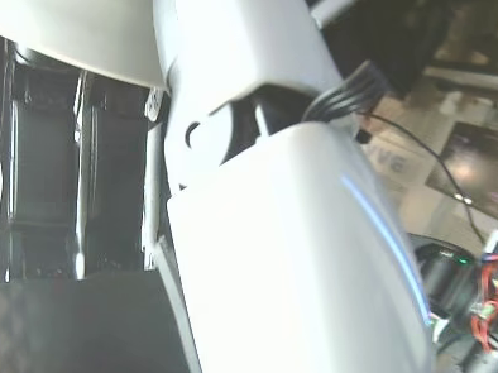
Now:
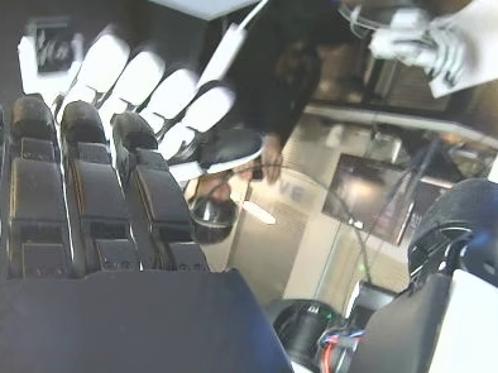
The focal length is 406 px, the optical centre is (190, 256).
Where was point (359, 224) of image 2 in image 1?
[468, 200]
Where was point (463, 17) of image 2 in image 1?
out of view
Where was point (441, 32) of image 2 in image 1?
out of view
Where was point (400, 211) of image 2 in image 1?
out of view
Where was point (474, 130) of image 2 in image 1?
out of view
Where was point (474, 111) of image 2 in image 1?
out of view
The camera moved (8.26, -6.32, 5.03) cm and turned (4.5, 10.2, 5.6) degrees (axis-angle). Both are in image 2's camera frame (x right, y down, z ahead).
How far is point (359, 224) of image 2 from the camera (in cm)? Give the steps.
Match in image 1: (468, 200)
Lens distortion: too large to triangulate
Depth ≈ 217.7 cm
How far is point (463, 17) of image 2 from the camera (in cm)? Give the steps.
Match in image 1: out of view, so can't triangulate
Depth ≈ 78.0 cm
